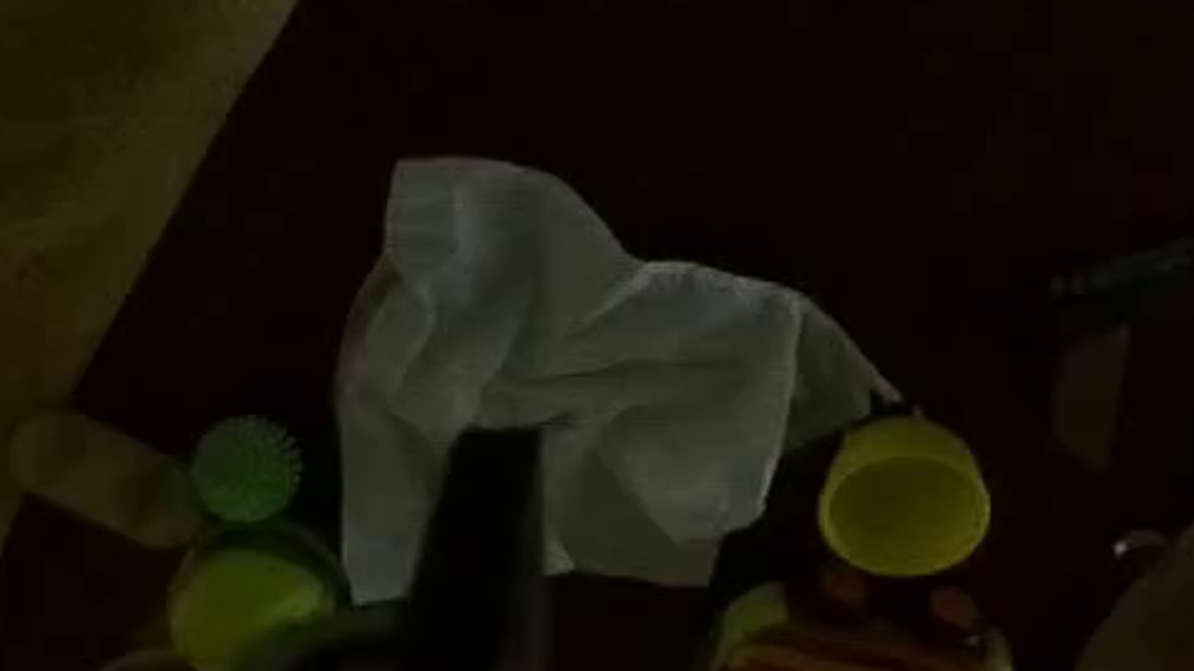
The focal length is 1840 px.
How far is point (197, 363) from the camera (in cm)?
66.2
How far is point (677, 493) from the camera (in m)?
0.66
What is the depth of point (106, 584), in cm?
71.6
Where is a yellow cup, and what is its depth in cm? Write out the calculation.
Pixel: (903, 506)
Edge pixels: (821, 480), (991, 514)
Apparent size = √((991 - 821)² + (514 - 480)²) = 173 px
Real size ≈ 6.2 cm
Distance = focal length · real size / apparent size = 1840 · 6.2 / 173 = 65.9 cm
